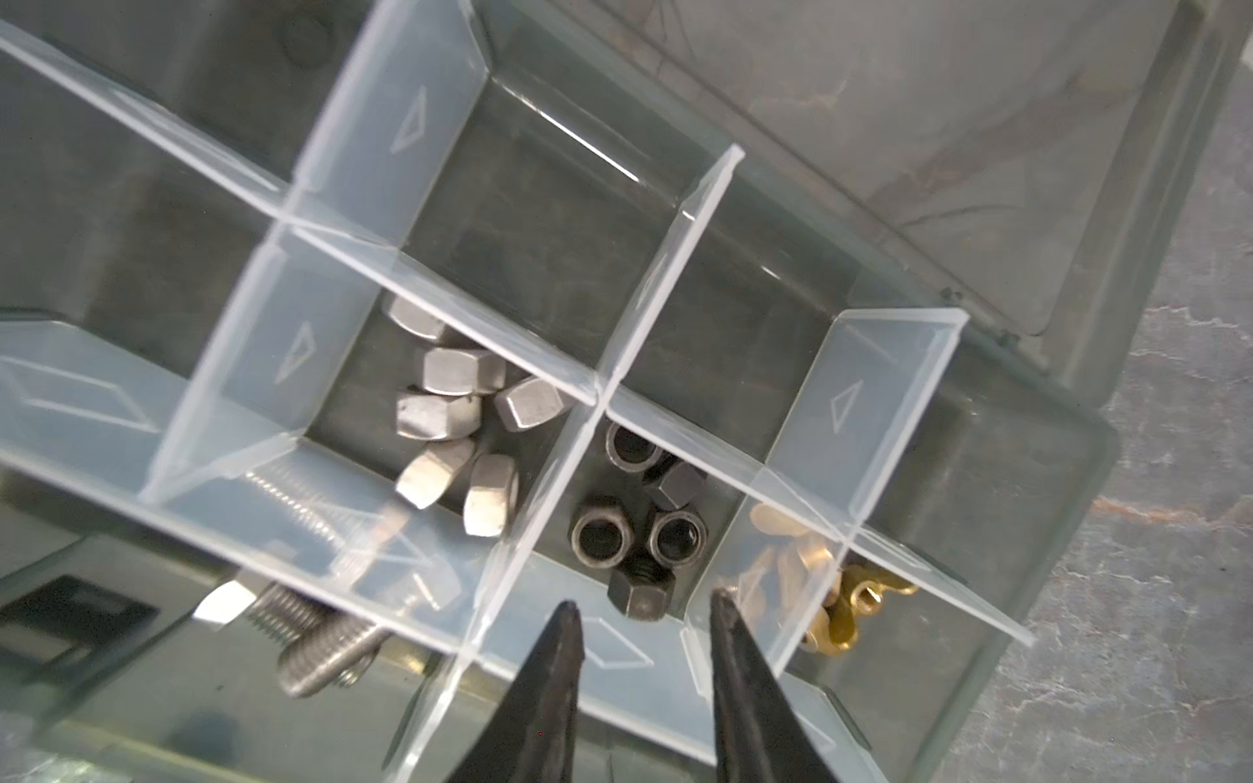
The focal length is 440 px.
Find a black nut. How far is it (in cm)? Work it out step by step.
Location: (641, 583)
Opposite edges: (615, 570), (667, 607)
Size in the image = √((667 − 615)² + (607 − 570)²) = 64 px
Real size ≈ 2.1 cm
Depth = focal length × real size / size in the image = 440 × 2.1 / 64 = 14.4 cm
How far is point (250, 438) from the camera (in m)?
0.11
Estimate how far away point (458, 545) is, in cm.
13.7
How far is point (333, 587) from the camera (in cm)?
10.0
